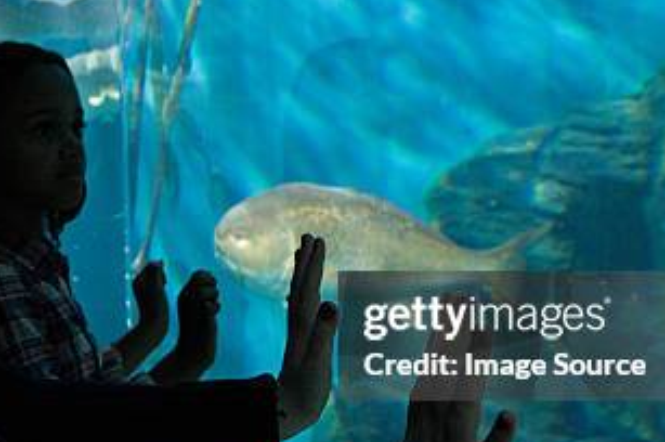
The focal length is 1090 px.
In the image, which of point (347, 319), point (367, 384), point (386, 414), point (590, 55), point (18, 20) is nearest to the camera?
point (347, 319)

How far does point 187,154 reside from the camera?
523 cm

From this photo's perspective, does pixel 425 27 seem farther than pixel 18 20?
Yes

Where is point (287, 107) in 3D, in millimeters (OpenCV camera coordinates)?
(-333, -827, 7905)

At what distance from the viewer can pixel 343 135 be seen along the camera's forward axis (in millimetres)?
8406

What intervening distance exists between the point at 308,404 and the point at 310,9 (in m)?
6.89

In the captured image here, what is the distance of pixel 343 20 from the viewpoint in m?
8.21

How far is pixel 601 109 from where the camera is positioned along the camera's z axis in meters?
6.58

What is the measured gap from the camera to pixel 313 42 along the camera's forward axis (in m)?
8.06

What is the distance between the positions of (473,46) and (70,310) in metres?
7.24

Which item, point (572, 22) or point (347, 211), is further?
point (572, 22)

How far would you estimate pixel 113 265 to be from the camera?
4110mm

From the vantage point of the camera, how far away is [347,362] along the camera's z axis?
3253mm

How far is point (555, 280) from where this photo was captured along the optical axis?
4486mm

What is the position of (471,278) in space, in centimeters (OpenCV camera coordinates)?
(54, 22, 437)

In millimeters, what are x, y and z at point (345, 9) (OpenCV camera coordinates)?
(95, -1595, 8230)

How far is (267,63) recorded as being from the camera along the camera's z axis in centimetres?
524

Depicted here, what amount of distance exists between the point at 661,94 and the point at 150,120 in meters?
3.23

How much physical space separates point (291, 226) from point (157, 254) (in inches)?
47.6

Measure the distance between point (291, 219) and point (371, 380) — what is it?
791 millimetres

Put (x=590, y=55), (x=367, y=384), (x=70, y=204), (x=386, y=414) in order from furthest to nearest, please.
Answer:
(x=590, y=55)
(x=386, y=414)
(x=367, y=384)
(x=70, y=204)

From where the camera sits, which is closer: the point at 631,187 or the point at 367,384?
the point at 367,384

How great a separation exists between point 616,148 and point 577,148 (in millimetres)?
213
